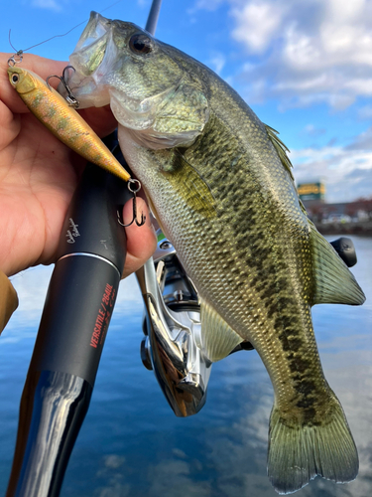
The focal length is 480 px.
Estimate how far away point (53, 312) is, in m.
0.16
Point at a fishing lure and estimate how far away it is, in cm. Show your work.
Location: (62, 119)
Edges: (8, 64), (127, 180)
Span in pixels = √((127 - 8)² + (180 - 64)²) = 166 px
True span ≈ 6.2 cm
Distance = focal length · true span / span in pixels = 480 · 6.2 / 166 = 17.9 cm
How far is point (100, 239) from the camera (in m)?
0.18
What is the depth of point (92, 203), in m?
0.18
